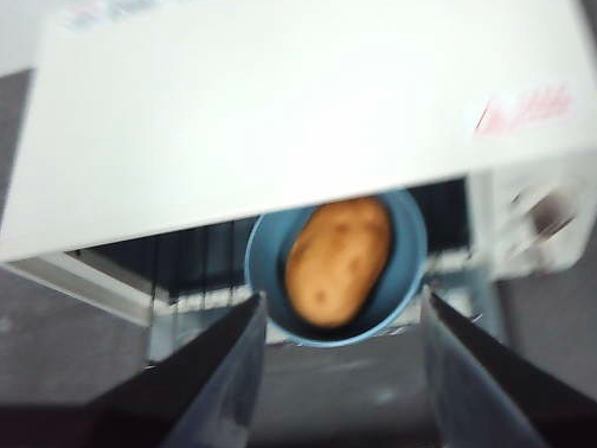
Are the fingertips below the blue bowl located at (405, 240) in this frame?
yes
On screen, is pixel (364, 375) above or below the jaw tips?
below
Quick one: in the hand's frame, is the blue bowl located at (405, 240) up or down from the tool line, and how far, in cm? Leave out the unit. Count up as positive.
-8.1
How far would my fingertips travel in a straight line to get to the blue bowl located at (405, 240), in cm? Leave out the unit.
22.9
